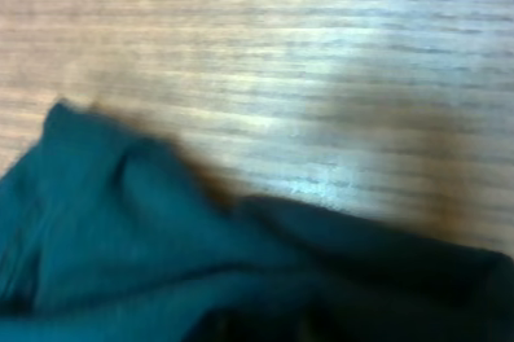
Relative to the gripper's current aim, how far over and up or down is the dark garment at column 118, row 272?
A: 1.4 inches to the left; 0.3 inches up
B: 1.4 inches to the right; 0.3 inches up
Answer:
A: 1.4 inches to the left; 0.3 inches up
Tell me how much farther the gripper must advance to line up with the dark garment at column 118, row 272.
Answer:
0.5 inches.
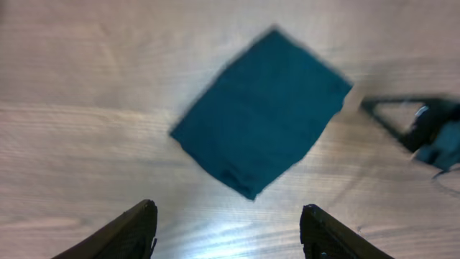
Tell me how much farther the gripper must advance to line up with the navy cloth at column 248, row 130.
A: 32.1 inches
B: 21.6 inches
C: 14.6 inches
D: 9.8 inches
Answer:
D: 9.8 inches
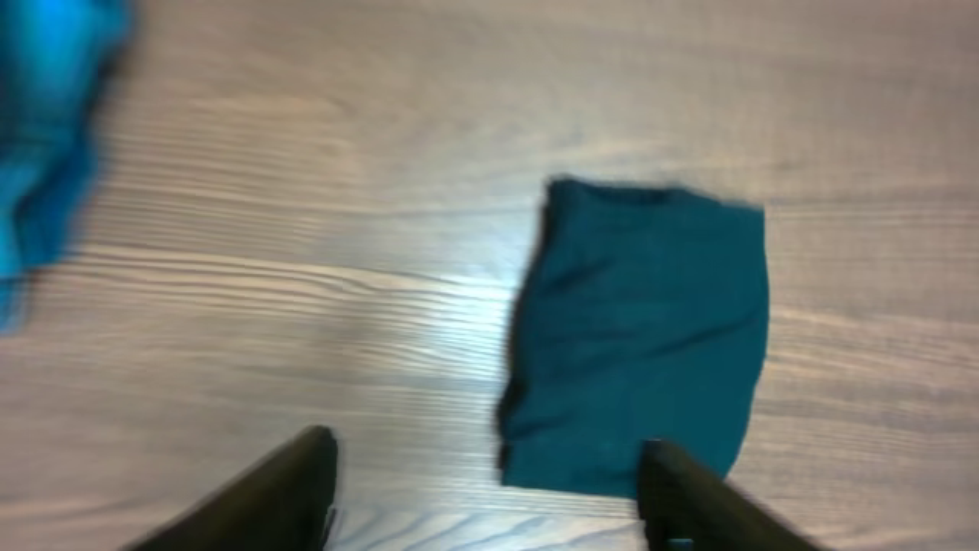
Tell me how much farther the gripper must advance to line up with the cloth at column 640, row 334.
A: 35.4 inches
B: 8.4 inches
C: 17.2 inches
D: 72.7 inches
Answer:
B: 8.4 inches
